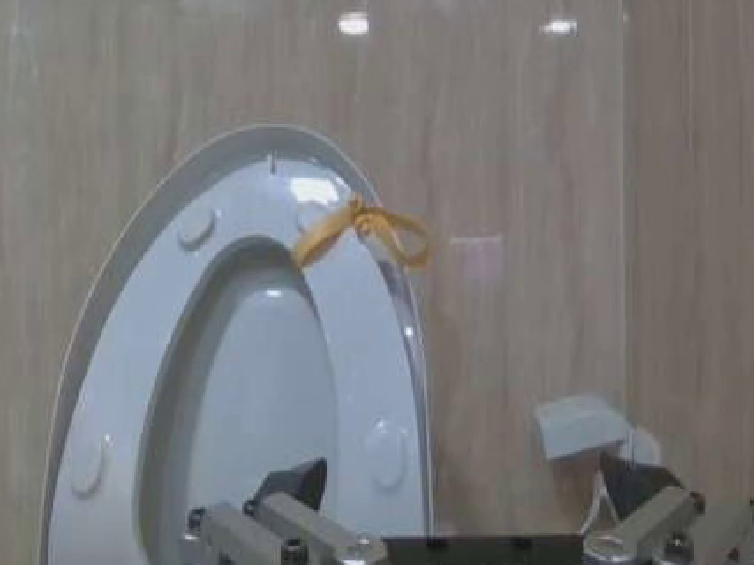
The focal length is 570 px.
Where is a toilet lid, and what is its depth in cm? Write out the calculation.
Pixel: (225, 366)
Edges: (53, 419), (426, 419)
Size in the image = 426 - 53 = 373 px
Physical size: about 39.0 cm
Distance from the camera = focal length * physical size / size in the image = 570 * 39.0 / 373 = 59.6 cm
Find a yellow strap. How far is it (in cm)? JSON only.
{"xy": [378, 221], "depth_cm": 61.1}
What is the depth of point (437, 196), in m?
0.911
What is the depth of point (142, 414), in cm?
58.0
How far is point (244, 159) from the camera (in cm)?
67.4
